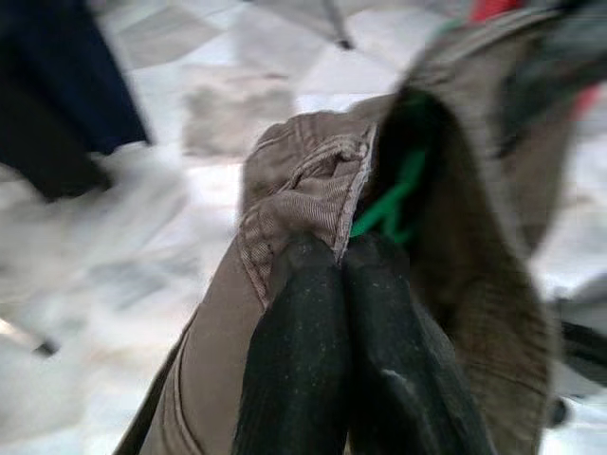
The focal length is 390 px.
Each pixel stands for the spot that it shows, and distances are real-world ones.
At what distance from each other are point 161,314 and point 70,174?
342 millimetres

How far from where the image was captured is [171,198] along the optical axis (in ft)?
2.98

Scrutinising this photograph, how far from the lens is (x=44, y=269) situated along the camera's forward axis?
2.828 feet

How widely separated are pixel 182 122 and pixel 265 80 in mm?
253

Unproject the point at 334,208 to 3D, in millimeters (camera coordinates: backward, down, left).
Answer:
(-92, -5, -7)

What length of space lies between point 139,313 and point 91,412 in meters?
0.20

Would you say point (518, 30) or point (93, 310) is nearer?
point (518, 30)

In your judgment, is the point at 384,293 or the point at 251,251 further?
the point at 251,251

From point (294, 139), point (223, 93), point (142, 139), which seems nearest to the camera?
point (294, 139)

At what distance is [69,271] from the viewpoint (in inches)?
33.62

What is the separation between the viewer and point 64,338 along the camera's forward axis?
2.622 feet

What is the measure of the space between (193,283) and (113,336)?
0.638ft

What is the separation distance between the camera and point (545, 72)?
12.5cm

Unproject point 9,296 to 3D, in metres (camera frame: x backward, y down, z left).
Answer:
(-0.846, 0.155, 0.665)

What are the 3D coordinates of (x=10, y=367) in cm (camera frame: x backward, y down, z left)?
(-78.8, 29.3, 61.5)

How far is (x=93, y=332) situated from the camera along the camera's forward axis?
2.624 feet

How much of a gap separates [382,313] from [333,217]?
34 millimetres

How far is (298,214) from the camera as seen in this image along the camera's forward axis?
99 millimetres

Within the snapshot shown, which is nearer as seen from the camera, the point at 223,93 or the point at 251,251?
the point at 251,251

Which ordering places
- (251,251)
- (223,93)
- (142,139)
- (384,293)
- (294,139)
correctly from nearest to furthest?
(384,293) < (251,251) < (294,139) < (142,139) < (223,93)

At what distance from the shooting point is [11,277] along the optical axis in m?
0.86

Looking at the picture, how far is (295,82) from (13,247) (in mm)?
808

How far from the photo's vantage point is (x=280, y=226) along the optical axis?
0.11m
